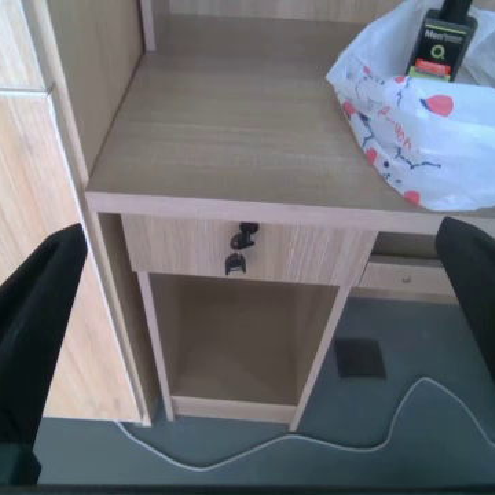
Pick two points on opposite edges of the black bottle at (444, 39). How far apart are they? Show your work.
Real size ~ 6.1 cm
Opposite edges: (419, 29), (467, 48)
Size in the image = sqrt((467 - 419)**2 + (48 - 29)**2) = 52 px
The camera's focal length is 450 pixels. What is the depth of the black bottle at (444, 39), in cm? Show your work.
Depth = focal length * real size / size in the image = 450 * 6.1 / 52 = 52.8 cm
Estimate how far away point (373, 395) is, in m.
1.070
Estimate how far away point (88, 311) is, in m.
0.652
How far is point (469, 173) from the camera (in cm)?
42.7
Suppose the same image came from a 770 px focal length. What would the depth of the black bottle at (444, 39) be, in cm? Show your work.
Depth = focal length * real size / size in the image = 770 * 6.1 / 52 = 90.3 cm
